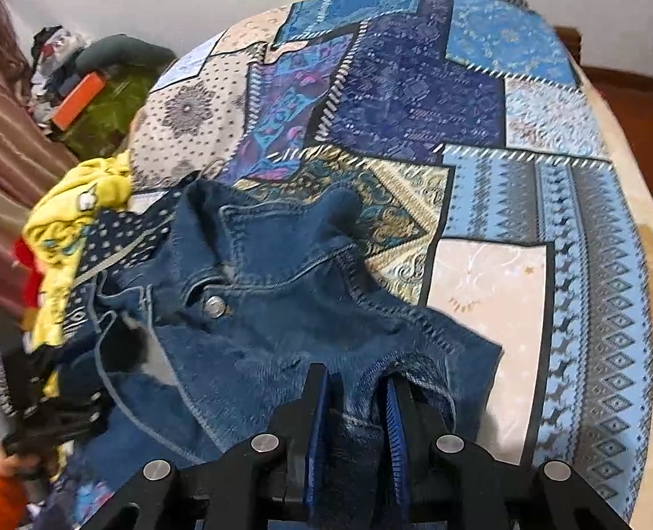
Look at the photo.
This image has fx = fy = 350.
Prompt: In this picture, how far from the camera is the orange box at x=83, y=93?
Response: 107.7 cm

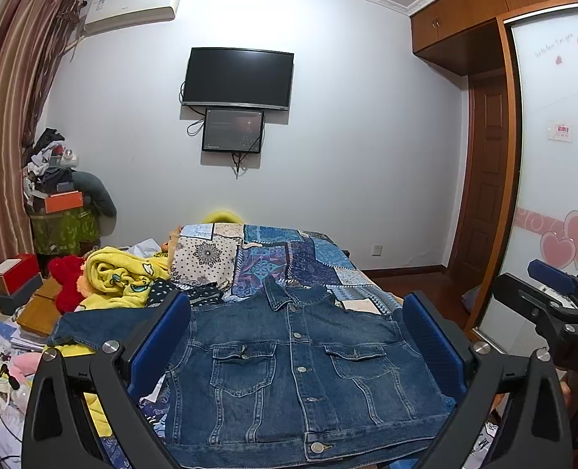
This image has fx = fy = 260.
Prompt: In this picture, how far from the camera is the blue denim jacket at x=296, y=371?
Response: 37.9 cm

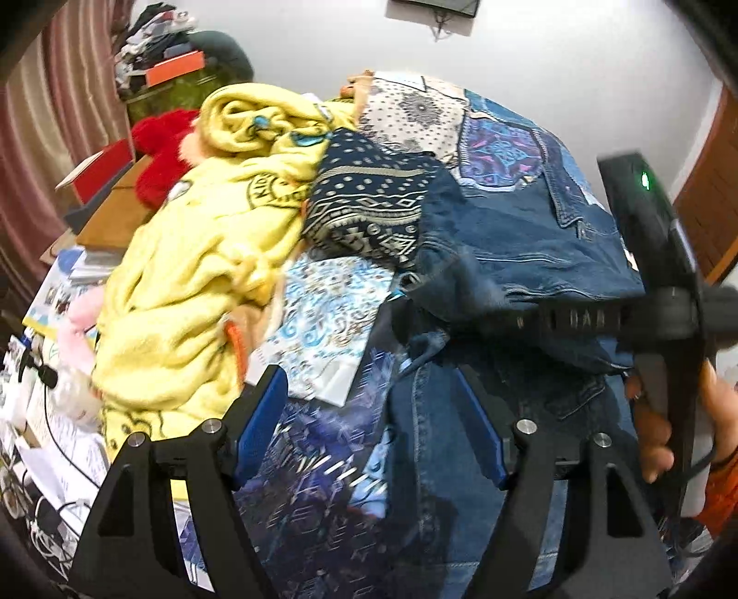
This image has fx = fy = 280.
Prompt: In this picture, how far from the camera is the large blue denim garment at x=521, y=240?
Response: 28.3 cm

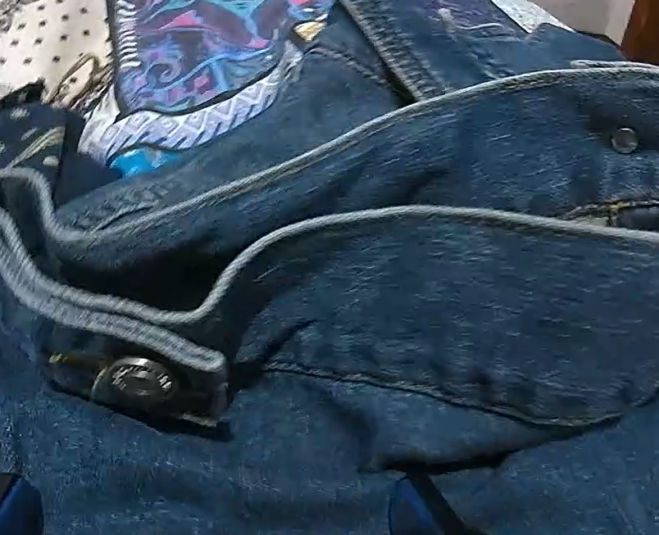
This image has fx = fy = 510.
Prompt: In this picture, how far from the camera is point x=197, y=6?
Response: 30.9 cm

